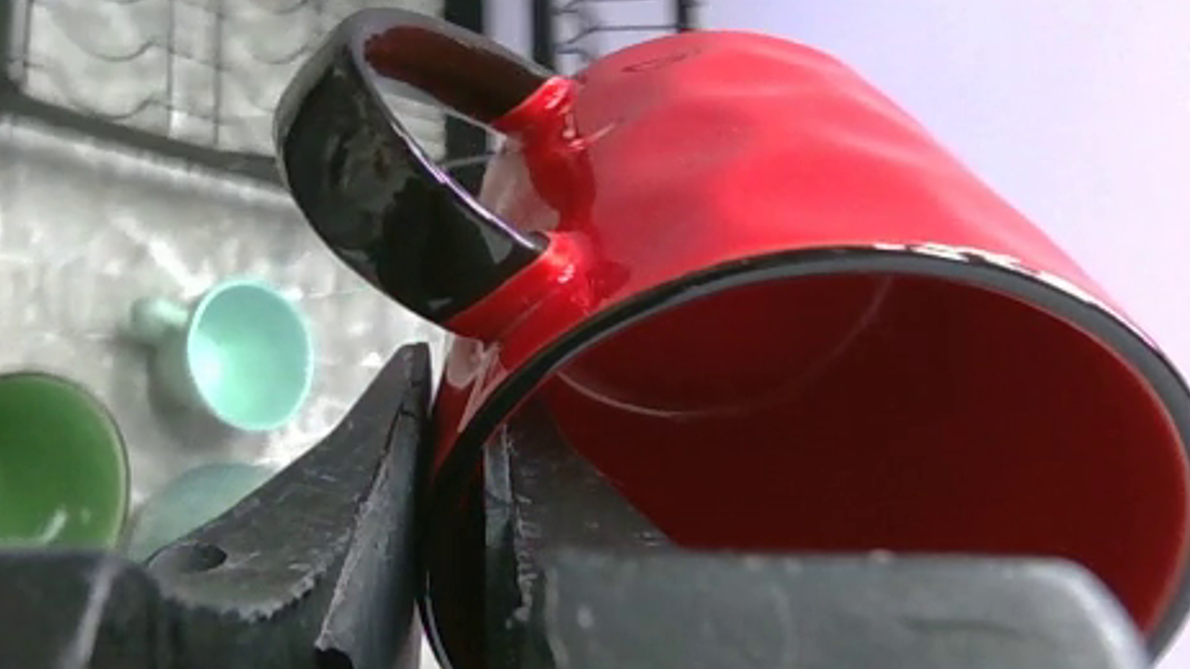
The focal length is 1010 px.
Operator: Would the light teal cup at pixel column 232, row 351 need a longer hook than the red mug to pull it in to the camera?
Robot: yes
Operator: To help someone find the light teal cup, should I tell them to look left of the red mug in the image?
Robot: yes
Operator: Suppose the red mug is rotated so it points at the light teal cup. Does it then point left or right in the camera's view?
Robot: left
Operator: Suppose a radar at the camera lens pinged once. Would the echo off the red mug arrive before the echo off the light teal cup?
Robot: yes
